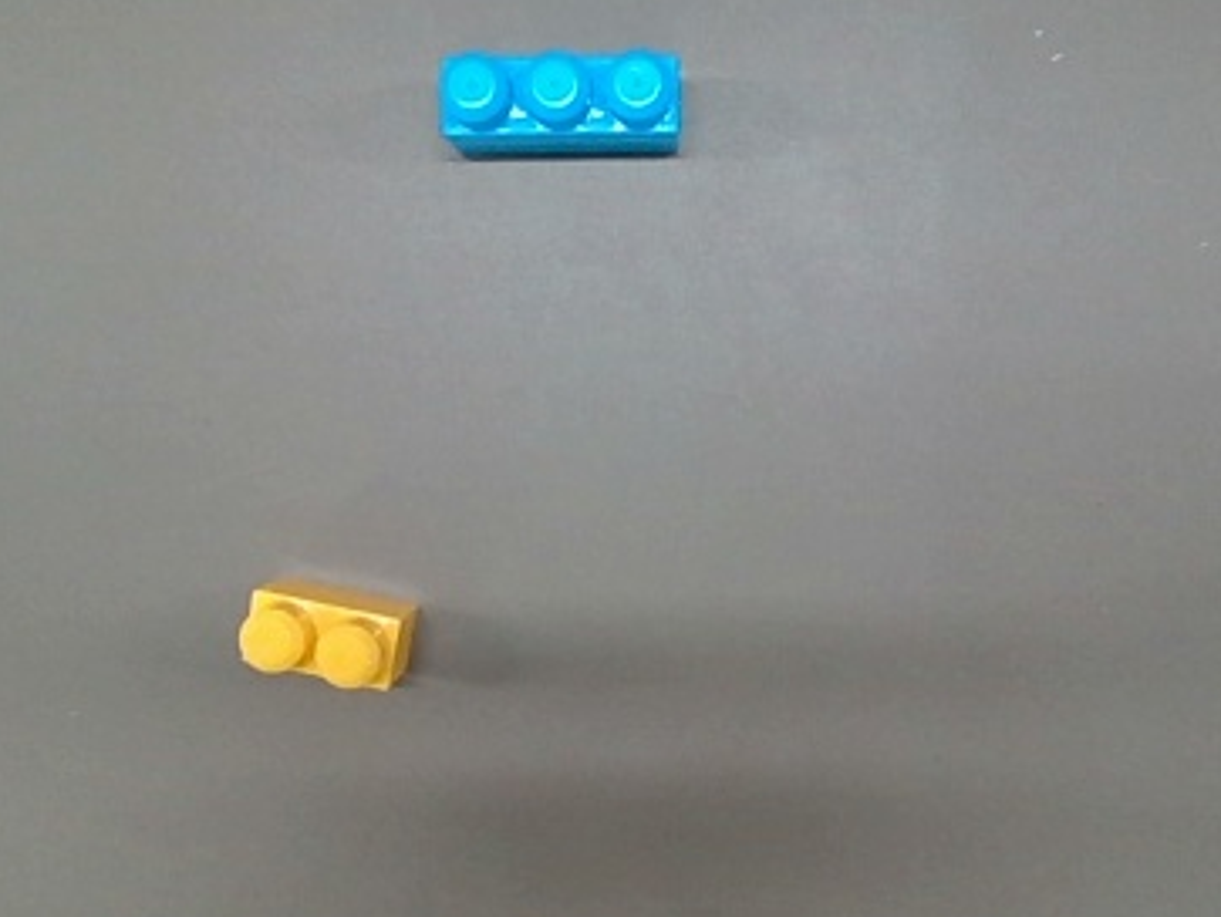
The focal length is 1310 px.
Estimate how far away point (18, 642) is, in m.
0.576
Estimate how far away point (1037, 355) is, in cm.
55.9
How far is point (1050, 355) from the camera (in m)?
0.559
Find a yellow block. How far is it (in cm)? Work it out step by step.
Pixel: (345, 635)
Opposite edges: (249, 618), (411, 651)
Span in pixels = sqrt((411 - 249)^2 + (651 - 618)^2) = 165 px
Physical span ≈ 6.6 cm
Distance = focal length * physical span / span in pixels = 1310 * 6.6 / 165 = 52.4 cm
